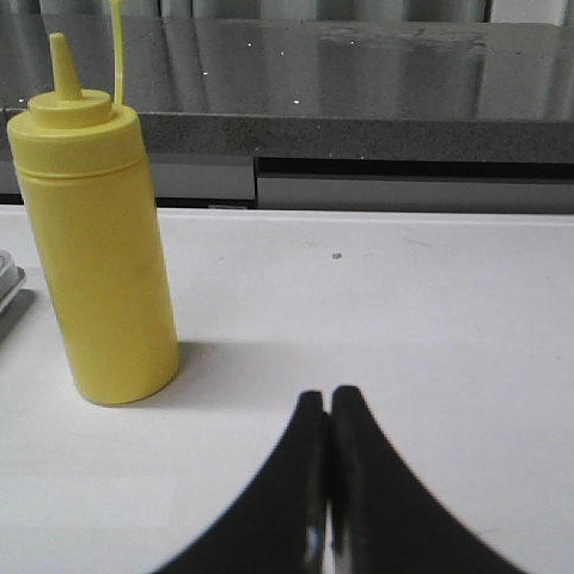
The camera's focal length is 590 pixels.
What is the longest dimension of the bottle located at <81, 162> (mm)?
Approximately 198 mm.
